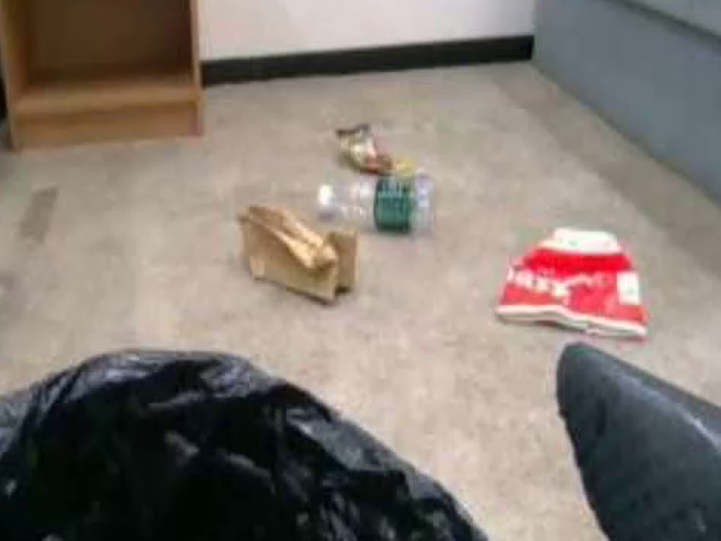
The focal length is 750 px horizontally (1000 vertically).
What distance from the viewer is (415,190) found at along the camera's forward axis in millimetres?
1163

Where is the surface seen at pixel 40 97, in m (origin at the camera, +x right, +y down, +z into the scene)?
(-0.652, -0.270, 1.473)

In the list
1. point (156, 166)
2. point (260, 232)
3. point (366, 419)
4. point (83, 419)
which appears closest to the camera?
point (83, 419)

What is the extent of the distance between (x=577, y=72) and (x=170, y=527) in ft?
5.093

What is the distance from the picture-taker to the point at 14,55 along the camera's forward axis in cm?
145.0

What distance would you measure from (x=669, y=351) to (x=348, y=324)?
37.1cm

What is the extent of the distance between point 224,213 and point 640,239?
0.619 m

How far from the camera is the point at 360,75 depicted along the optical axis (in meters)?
1.866

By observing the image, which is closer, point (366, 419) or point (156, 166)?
point (366, 419)

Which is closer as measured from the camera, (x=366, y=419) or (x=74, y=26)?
(x=366, y=419)

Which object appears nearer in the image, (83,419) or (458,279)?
(83,419)

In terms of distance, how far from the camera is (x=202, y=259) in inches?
42.73

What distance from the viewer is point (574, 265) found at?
3.299 ft

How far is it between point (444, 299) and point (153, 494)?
73.2 cm

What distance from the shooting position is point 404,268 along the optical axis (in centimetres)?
109.2

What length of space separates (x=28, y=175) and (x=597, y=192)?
3.254ft

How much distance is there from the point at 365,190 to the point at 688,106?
0.547 metres

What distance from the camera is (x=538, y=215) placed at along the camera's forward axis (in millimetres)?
1250

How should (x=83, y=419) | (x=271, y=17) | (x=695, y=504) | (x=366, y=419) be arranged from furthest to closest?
(x=271, y=17)
(x=366, y=419)
(x=83, y=419)
(x=695, y=504)

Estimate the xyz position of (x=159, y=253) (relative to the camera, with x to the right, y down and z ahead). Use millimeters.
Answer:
(-299, -20, 1098)

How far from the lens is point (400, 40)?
6.258ft

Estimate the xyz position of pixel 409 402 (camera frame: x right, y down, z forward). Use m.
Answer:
(0.051, 0.109, 0.839)

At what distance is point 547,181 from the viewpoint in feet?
4.485
